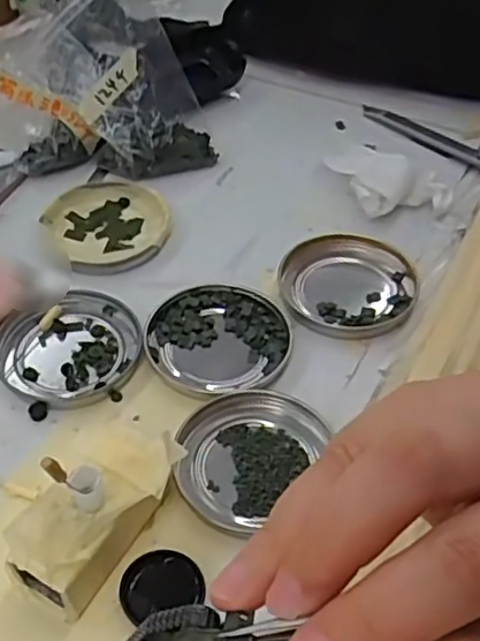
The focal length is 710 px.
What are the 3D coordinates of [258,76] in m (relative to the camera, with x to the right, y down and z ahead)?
(0.013, -0.190, 0.595)

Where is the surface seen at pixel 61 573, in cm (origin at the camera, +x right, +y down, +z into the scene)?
(-7.0, 10.0, 26.5)

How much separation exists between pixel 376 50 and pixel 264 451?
407 millimetres

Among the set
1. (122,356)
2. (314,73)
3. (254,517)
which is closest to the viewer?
(254,517)

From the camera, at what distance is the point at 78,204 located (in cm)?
47.4

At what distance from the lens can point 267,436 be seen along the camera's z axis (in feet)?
1.154

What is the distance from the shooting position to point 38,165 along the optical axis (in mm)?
494

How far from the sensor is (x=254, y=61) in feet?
1.989

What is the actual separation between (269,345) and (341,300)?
56mm

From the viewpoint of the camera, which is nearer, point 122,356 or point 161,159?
point 122,356

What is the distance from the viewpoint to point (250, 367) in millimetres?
386

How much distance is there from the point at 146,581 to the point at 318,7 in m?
0.477

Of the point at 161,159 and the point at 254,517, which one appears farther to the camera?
the point at 161,159

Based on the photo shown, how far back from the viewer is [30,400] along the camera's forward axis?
0.363 meters

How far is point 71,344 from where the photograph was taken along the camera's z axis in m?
0.391

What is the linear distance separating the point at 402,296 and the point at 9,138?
0.961ft

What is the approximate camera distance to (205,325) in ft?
1.323

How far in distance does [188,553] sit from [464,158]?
0.348 metres

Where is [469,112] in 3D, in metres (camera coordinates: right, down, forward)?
(0.169, -0.150, 0.561)

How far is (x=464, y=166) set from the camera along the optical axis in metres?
0.515

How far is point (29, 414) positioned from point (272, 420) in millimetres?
125

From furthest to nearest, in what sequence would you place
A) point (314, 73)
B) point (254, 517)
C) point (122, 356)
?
point (314, 73)
point (122, 356)
point (254, 517)

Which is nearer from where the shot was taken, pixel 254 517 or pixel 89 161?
pixel 254 517
